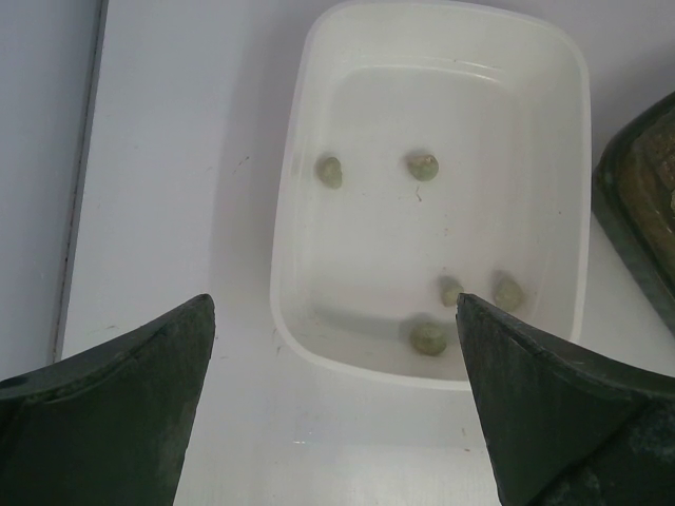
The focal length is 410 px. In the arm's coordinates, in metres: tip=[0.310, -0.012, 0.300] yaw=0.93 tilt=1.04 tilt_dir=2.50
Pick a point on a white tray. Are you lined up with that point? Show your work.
White tray: at (477, 86)
Going straight down, the gripper lands at: (337, 316)
Offset right in the picture ~ 0.160 m
Offset up in the picture ~ 0.258 m
Picture right, in the arm's axes = (cos(yaw), sin(yaw)) = (cos(0.93), sin(0.93)) = (0.598, 0.802)
Picture up, in the arm's axes = (-sin(yaw), cos(yaw)) = (-0.802, 0.598)
Move = offset right * picture right + offset up * picture up = 0.160 * (0.598, 0.802) + 0.258 * (-0.802, 0.598) = (-0.111, 0.283) m
Goal = tip + move = (0.310, -0.012) + (-0.111, 0.283) = (0.199, 0.271) m
Length of the move = sqrt((-0.111)**2 + 0.283**2) = 0.304 m
Lined up (within 0.02 m)? 0.304 >= 0.02, so no
